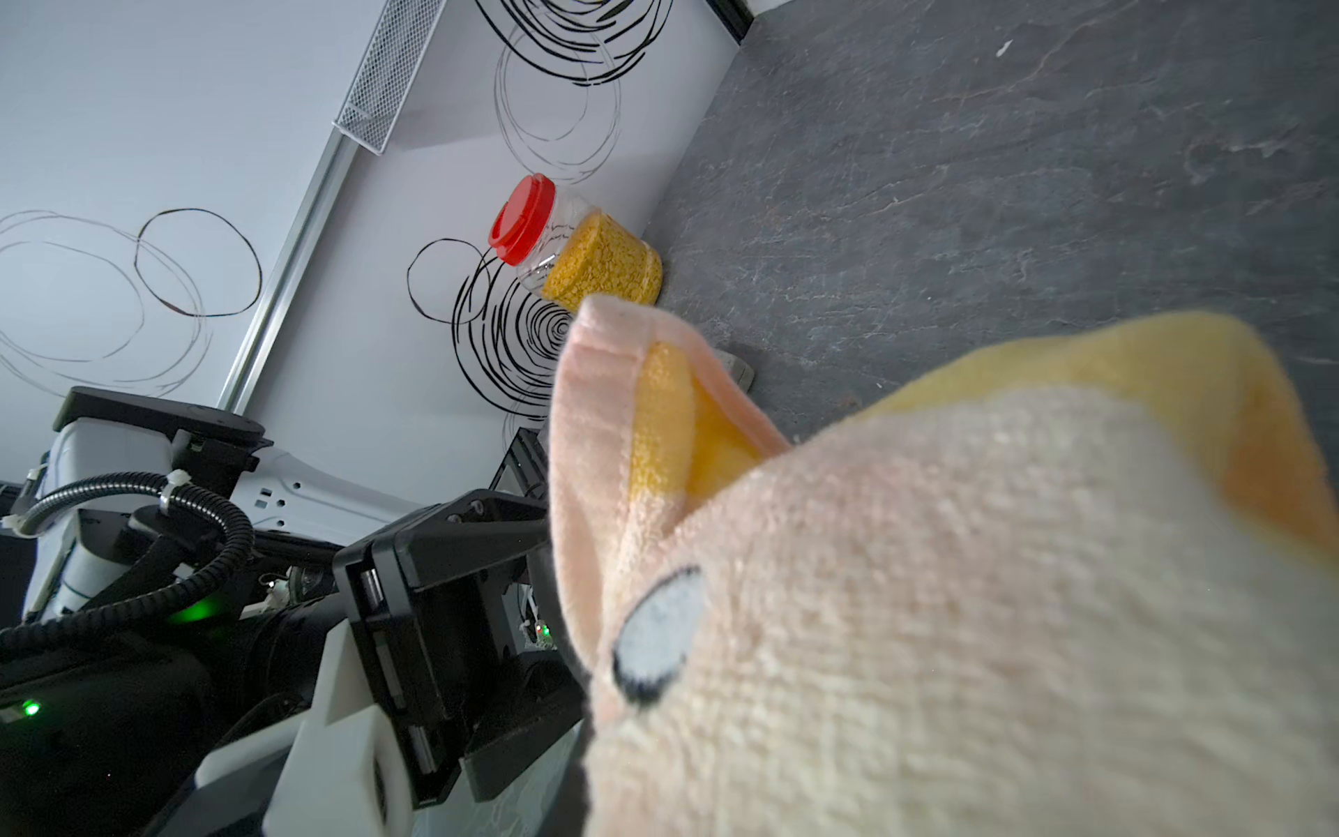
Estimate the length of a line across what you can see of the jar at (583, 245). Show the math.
True size: about 12.4 cm
Edge pixels: (550, 299), (604, 212)
Size in the image = sqrt((604 - 550)^2 + (299 - 212)^2) = 102 px
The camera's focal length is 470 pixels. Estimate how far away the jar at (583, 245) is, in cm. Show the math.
Distance = focal length * true size / size in the image = 470 * 12.4 / 102 = 57.1 cm
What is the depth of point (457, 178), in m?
0.668
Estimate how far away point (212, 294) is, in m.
0.583
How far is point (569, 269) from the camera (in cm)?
59.2
